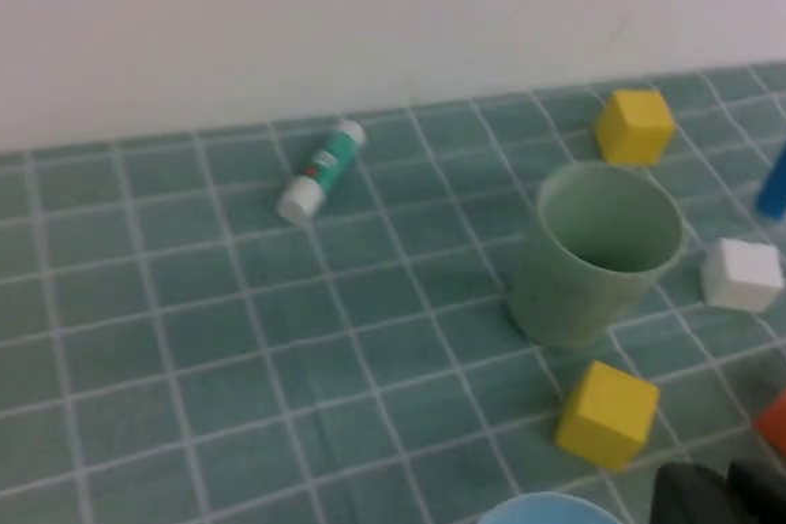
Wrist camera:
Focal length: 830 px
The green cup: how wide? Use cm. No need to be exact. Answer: 7 centimeters.
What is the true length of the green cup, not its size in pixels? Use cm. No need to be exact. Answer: 10 centimeters.
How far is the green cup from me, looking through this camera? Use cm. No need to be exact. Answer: 45 centimeters.
